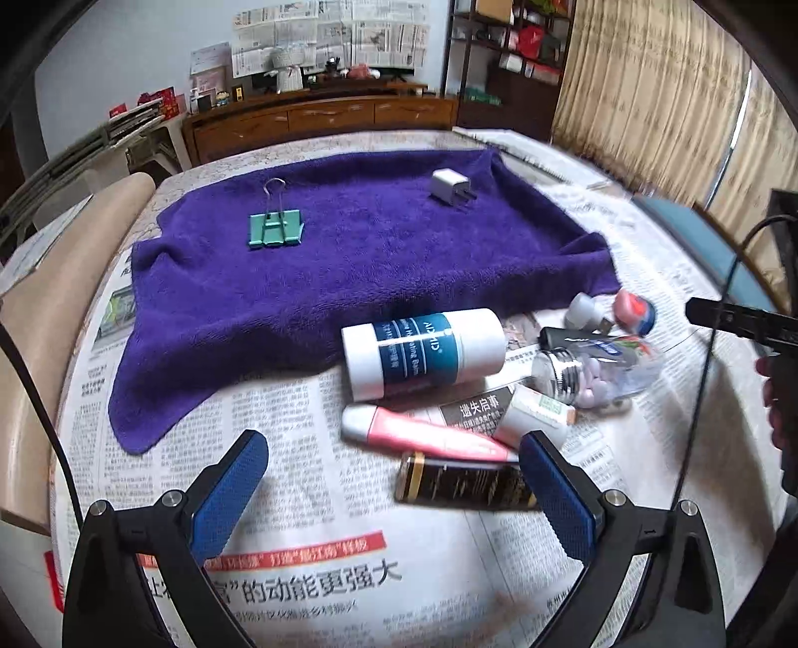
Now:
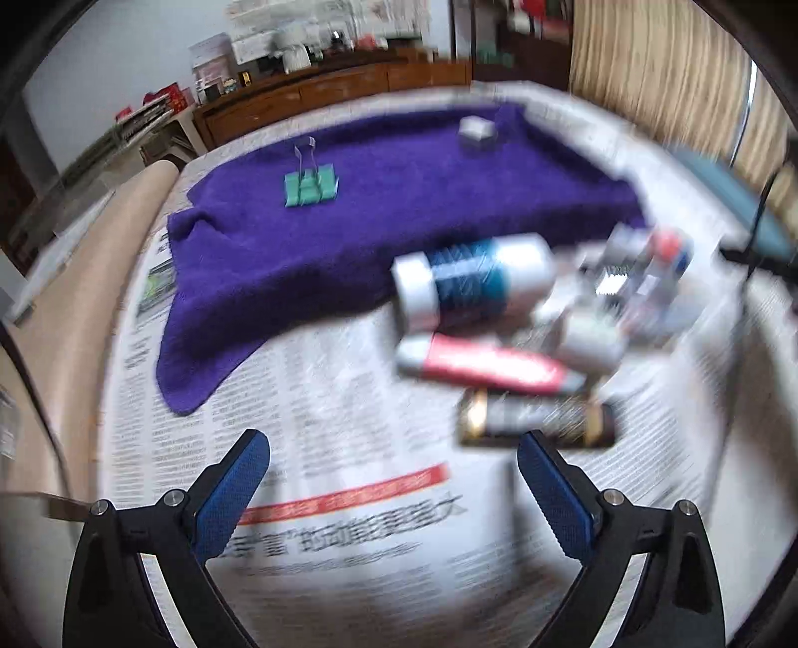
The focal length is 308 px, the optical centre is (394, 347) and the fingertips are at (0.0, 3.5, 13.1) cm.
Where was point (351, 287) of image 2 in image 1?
[303, 345]
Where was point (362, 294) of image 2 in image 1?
[313, 354]
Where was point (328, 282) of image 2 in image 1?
[281, 337]
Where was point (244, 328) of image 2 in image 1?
[195, 375]
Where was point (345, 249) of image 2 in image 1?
[300, 306]
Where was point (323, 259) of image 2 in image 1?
[278, 314]
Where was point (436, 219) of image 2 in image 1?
[395, 278]
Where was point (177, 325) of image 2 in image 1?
[131, 366]
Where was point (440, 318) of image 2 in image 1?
[384, 391]
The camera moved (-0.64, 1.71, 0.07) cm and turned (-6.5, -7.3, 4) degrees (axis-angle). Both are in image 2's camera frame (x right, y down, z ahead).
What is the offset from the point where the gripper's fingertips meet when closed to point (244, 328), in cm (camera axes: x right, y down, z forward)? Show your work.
Same point in image 1: (195, 375)
Lens distortion: too large to triangulate
Depth by eye ~ 15.4 cm
Right of the camera ~ -8.2 cm
Down from the camera ~ -1.0 cm
Offset = (right, down, depth) - fingertips = (-8.2, -1.0, 15.4) - (0.0, 3.5, 13.1) = (-8.2, -4.5, 2.3) cm
Between the fingers? no
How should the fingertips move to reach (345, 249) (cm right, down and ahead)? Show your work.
Same point in image 1: (300, 306)
Lens distortion: too large to triangulate
Depth by eye ~ 14.6 cm
Right of the camera ~ -2.4 cm
Down from the camera ~ -4.8 cm
Offset = (right, down, depth) - fingertips = (-2.4, -4.8, 14.6) - (0.0, 3.5, 13.1) = (-2.4, -8.3, 1.5) cm
Between the fingers? no
